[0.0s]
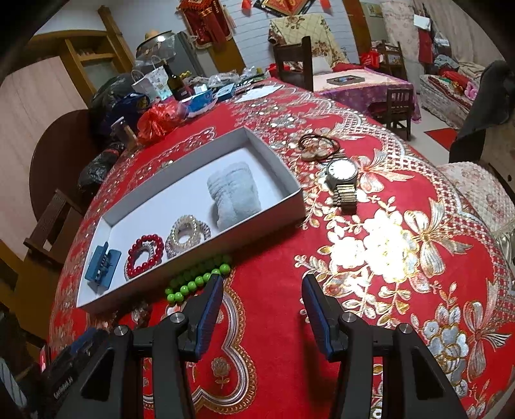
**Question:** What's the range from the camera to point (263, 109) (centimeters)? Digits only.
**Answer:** 43.4

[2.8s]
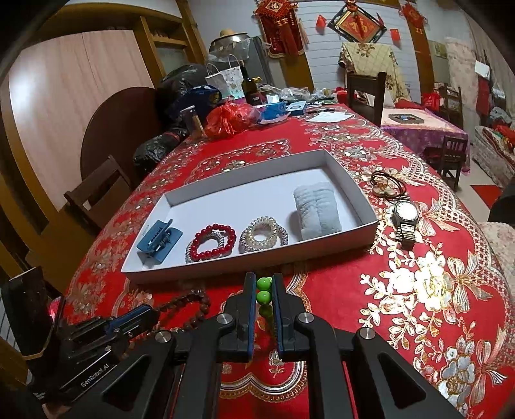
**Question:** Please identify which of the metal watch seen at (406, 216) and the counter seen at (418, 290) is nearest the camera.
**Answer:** counter

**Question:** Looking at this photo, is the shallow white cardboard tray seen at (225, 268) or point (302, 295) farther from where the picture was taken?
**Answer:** shallow white cardboard tray seen at (225, 268)

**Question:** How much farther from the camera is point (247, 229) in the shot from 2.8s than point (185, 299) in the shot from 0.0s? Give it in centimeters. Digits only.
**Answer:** 7.9

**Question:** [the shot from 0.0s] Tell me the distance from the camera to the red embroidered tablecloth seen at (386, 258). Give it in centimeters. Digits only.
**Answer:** 13.7

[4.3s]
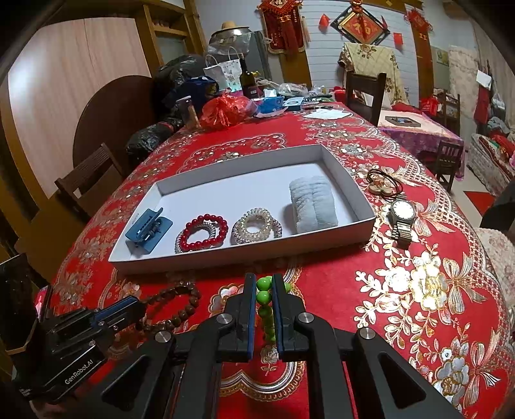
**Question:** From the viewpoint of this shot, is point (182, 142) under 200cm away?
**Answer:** Yep

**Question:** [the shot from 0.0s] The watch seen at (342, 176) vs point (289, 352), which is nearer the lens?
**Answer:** point (289, 352)

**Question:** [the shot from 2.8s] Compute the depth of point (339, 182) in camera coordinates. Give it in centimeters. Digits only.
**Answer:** 28.8

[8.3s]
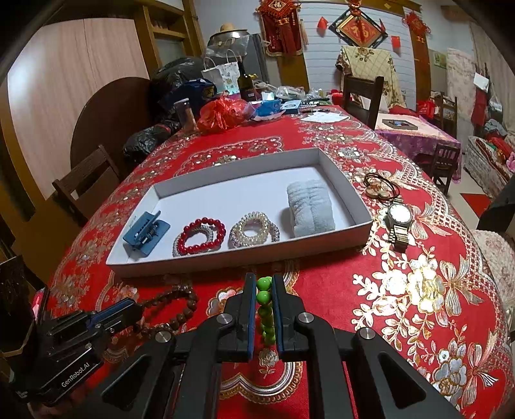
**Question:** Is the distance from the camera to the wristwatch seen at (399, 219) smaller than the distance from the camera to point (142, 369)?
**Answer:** Nope

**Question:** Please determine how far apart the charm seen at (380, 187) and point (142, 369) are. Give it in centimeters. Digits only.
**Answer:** 33.2

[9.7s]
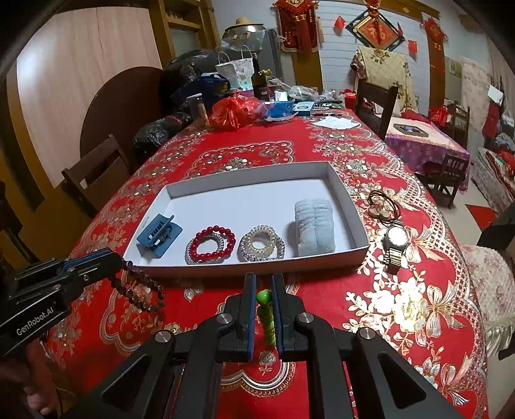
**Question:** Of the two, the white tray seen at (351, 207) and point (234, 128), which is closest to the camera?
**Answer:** white tray seen at (351, 207)

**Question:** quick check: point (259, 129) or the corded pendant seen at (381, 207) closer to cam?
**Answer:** corded pendant seen at (381, 207)

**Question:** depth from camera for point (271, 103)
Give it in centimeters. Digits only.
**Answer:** 64.6

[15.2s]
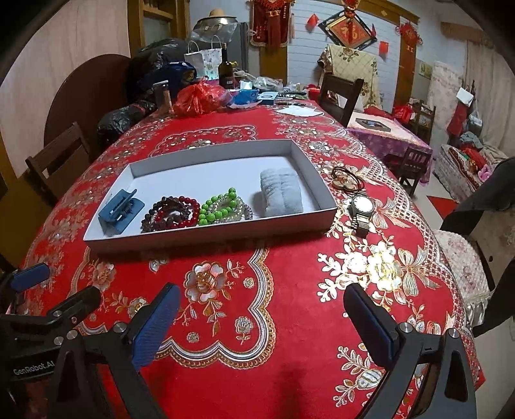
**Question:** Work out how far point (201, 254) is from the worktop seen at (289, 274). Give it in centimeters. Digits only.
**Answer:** 10.1

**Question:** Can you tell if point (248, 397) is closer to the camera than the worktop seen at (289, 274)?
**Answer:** Yep

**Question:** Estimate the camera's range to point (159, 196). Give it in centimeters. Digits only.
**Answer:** 30.0

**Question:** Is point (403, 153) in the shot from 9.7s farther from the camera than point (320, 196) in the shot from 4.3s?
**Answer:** Yep

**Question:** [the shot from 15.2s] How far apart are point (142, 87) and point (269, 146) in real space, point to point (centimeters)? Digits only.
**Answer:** 85.7

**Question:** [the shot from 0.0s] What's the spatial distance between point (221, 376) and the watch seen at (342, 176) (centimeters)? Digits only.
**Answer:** 21.8

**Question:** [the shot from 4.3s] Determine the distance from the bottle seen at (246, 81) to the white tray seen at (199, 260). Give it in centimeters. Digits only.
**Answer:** 98.6

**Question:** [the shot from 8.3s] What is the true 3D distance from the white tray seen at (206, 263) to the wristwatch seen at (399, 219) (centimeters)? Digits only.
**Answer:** 23.3

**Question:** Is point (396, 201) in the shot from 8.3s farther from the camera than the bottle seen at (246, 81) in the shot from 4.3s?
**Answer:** Nope

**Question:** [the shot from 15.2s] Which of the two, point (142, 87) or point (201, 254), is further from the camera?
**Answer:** point (142, 87)

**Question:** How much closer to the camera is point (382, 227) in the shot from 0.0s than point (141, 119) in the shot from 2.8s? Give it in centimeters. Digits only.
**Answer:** 95.0

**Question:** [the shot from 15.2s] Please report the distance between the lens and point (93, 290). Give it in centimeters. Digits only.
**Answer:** 10.7

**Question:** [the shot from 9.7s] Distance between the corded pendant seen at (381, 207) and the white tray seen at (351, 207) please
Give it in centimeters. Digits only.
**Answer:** 7.1

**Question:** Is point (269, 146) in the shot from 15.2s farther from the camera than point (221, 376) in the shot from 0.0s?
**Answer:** Yep

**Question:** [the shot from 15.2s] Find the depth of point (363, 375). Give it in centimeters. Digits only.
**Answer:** 12.3

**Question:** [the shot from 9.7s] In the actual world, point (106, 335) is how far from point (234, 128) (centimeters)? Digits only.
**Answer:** 74.5

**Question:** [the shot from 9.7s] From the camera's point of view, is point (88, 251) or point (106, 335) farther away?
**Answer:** point (88, 251)

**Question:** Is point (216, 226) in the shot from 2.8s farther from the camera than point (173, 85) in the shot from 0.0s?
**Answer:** Nope

